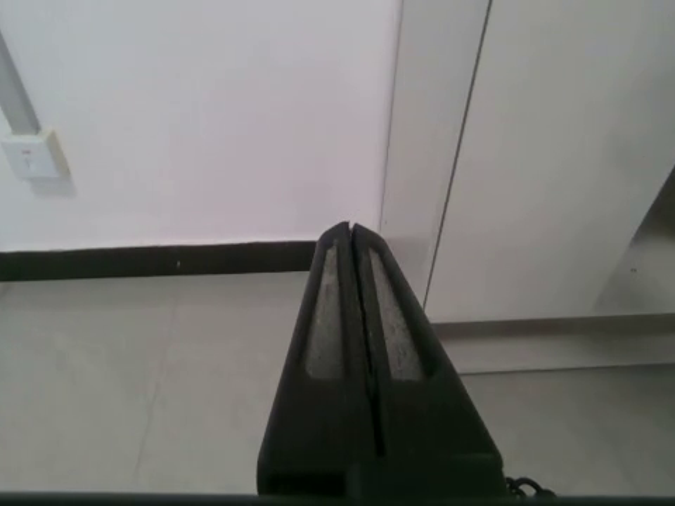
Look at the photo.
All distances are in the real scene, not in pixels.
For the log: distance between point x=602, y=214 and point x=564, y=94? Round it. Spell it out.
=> Fifteen centimetres
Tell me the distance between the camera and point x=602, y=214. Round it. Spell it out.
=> Forty-seven centimetres
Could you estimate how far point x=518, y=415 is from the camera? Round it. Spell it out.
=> Sixty centimetres
